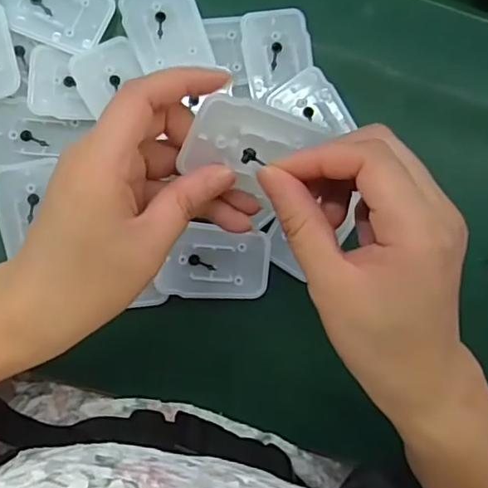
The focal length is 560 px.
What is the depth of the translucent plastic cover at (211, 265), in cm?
34.8
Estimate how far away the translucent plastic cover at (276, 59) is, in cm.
35.2
